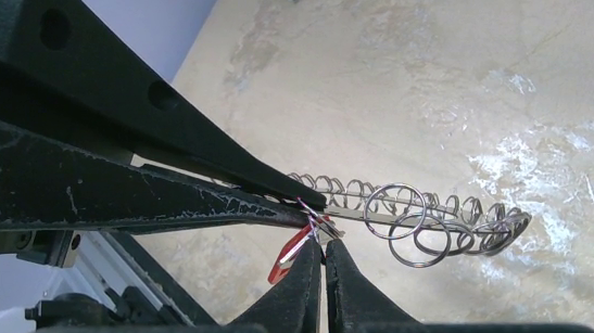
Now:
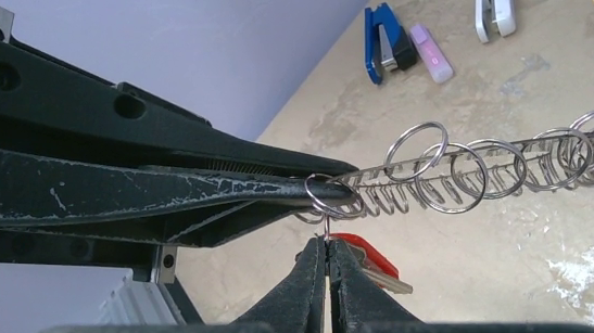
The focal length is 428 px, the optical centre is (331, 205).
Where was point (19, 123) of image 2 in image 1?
moved
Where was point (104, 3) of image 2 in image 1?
out of view
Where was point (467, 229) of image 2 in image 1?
[395, 137]
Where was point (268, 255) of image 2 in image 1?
hidden
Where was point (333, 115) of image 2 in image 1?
[252, 37]
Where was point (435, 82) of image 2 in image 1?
out of view
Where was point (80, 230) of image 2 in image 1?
moved
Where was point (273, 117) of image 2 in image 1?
[189, 46]
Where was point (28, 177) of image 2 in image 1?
moved
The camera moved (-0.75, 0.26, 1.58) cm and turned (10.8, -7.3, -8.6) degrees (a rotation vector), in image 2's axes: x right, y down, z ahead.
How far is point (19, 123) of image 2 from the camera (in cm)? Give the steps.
In image 1: it moved, so can't triangulate
Depth: about 11.9 cm
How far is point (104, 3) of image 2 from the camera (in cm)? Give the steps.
In image 1: out of view, so can't triangulate
Depth: about 52.8 cm
